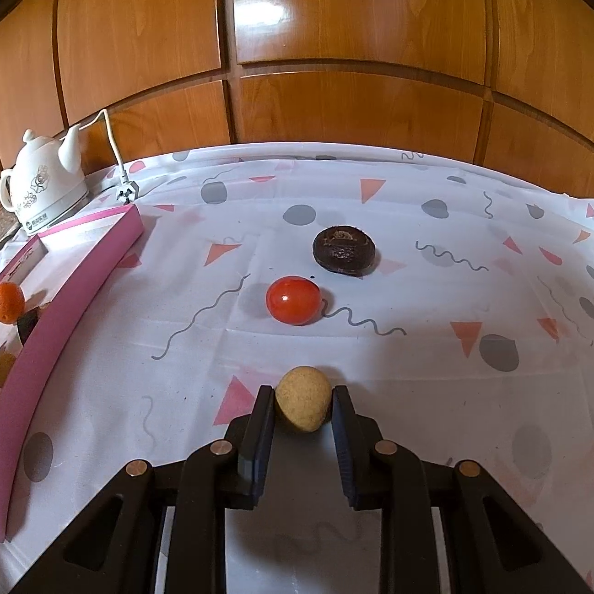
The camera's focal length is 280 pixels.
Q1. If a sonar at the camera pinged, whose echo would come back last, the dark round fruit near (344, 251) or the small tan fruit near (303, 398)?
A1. the dark round fruit

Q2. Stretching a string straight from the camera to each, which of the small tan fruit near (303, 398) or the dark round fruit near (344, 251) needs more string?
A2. the dark round fruit

